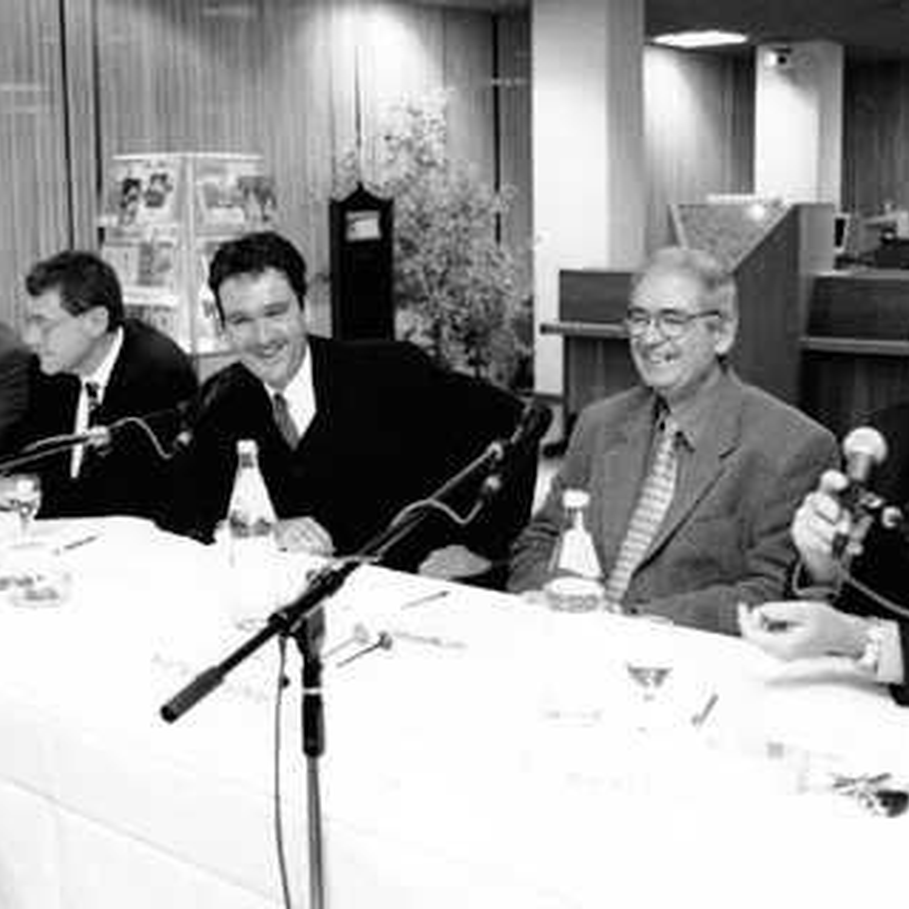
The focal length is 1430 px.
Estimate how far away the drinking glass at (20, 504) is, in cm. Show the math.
Endpoints: (21, 474), (21, 533)
Physical size ≈ 12.1 cm
Size in the image = 533 − 474 = 59 px
Depth = focal length × physical size / size in the image = 1430 × 12.1 / 59 = 293.3 cm
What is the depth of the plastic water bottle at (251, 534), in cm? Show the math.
Endpoints: (253, 439), (251, 629)
Physical size ≈ 32.7 cm
Size in the image = √((253 − 251)² + (629 − 439)²) = 190 px
Depth = focal length × physical size / size in the image = 1430 × 32.7 / 190 = 246.1 cm
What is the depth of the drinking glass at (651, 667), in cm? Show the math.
Endpoints: (648, 619), (648, 730)
Physical size ≈ 15.3 cm
Size in the image = 730 − 619 = 111 px
Depth = focal length × physical size / size in the image = 1430 × 15.3 / 111 = 197.1 cm
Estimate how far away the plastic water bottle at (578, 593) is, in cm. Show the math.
Endpoints: (576, 489), (575, 722)
Physical size ≈ 32.2 cm
Size in the image = √((576 − 575)² + (722 − 489)²) = 233 px
Depth = focal length × physical size / size in the image = 1430 × 32.2 / 233 = 197.6 cm
